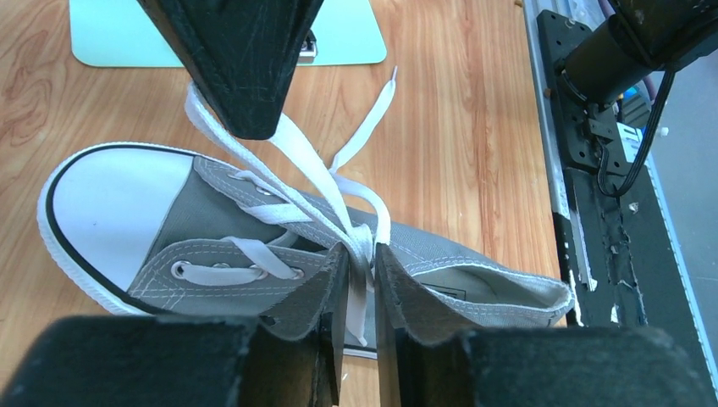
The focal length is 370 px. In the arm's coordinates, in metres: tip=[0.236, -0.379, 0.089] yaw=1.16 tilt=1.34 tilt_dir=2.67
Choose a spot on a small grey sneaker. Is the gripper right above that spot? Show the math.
Small grey sneaker: at (183, 235)
Spot straight below the gripper: (328, 291)
Offset right in the image ≈ -0.075 m
Offset up in the image ≈ 0.010 m
Image right, in the arm's axes = (cos(yaw), sin(yaw)) = (cos(1.16), sin(1.16)) = (0.399, 0.917)
Image up, in the arm's axes = (-sin(yaw), cos(yaw)) = (-0.917, 0.399)
Move = offset right × image right + offset up × image up = -0.075 × (0.399, 0.917) + 0.010 × (-0.917, 0.399) = (-0.039, -0.065) m
New position = tip + move = (0.236, -0.379) + (-0.039, -0.065) = (0.197, -0.444) m
Distance to move = √((-0.039)² + (-0.065)²) = 0.076 m
Lined up (within 0.02 m)? 0.076 ≥ 0.02, so no
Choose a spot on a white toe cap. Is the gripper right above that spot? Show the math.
White toe cap: at (118, 186)
Spot straight below the gripper: (328, 291)
Offset right in the image ≈ -0.106 m
Offset up in the image ≈ 0.029 m
Image right, in the arm's axes = (cos(yaw), sin(yaw)) = (cos(1.16), sin(1.16)) = (0.399, 0.917)
Image up, in the arm's axes = (-sin(yaw), cos(yaw)) = (-0.917, 0.399)
Move = offset right × image right + offset up × image up = -0.106 × (0.399, 0.917) + 0.029 × (-0.917, 0.399) = (-0.069, -0.086) m
New position = tip + move = (0.236, -0.379) + (-0.069, -0.086) = (0.167, -0.465) m
Distance to move = √((-0.069)² + (-0.086)²) = 0.110 m
Lined up (within 0.02 m)? 0.110 ≥ 0.02, so no
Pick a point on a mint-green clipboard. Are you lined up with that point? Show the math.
Mint-green clipboard: at (115, 37)
Spot straight below the gripper: (328, 291)
Offset right in the image ≈ -0.153 m
Offset up in the image ≈ 0.153 m
Image right, in the arm's axes = (cos(yaw), sin(yaw)) = (cos(1.16), sin(1.16)) = (0.399, 0.917)
Image up, in the arm's axes = (-sin(yaw), cos(yaw)) = (-0.917, 0.399)
Move = offset right × image right + offset up × image up = -0.153 × (0.399, 0.917) + 0.153 × (-0.917, 0.399) = (-0.201, -0.079) m
New position = tip + move = (0.236, -0.379) + (-0.201, -0.079) = (0.035, -0.458) m
Distance to move = √((-0.201)² + (-0.079)²) = 0.216 m
Lined up (within 0.02 m)? 0.216 ≥ 0.02, so no
